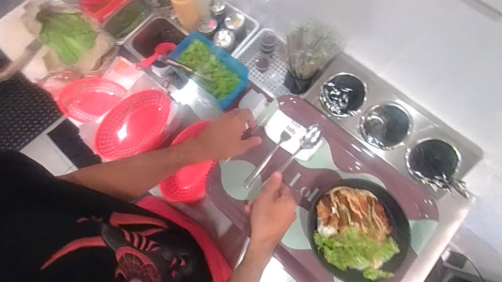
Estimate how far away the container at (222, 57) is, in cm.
70.5
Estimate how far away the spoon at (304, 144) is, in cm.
54.7
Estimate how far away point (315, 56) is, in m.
0.60
